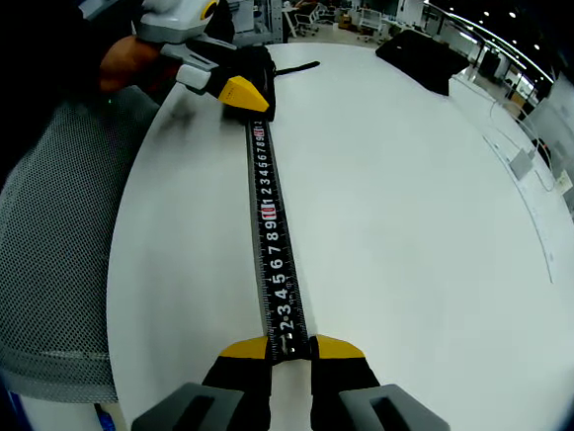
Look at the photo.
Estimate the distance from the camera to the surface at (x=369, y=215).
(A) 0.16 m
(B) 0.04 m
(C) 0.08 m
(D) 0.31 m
A

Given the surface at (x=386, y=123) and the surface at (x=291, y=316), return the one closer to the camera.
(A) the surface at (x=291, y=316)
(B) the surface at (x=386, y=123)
A

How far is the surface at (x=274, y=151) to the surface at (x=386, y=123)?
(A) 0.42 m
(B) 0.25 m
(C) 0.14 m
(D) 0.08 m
C

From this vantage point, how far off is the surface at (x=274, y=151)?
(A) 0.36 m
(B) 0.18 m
B

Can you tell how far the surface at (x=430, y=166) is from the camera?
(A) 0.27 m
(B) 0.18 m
B

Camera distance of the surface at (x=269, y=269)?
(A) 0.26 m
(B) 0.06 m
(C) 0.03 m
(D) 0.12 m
D

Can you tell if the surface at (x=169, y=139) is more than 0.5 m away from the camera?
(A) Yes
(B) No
B

